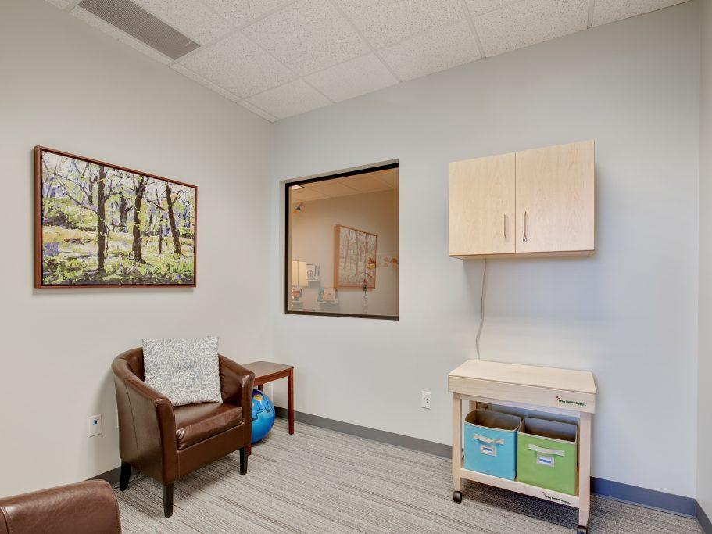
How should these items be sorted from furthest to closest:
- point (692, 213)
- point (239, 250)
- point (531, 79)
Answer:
point (239, 250) → point (531, 79) → point (692, 213)

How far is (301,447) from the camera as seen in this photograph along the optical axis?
301 centimetres

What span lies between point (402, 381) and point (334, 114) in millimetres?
2333

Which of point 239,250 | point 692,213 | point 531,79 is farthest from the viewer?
point 239,250

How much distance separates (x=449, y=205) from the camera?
257 cm

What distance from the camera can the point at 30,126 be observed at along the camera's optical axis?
2.12 m

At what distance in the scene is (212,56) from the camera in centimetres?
272

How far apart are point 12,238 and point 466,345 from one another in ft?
9.17

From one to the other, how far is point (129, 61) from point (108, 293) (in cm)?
156

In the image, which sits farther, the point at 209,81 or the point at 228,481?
the point at 209,81

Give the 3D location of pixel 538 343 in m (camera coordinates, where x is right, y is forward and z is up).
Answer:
(1.18, 2.54, -0.49)

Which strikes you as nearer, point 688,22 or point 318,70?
point 688,22

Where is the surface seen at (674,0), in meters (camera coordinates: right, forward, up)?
(1.76, 2.19, 1.47)

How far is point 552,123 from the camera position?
255cm

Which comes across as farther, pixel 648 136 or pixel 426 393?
pixel 426 393

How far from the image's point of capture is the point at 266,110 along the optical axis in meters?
3.56

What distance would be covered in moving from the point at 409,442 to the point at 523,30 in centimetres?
294

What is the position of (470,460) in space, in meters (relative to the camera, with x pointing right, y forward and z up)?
(0.66, 2.28, -1.12)

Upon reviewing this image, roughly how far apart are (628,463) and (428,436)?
1.22 meters

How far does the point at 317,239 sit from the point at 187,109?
1.52m

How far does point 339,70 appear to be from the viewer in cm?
292

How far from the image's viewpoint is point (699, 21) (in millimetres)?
2173

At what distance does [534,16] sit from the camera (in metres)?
2.33
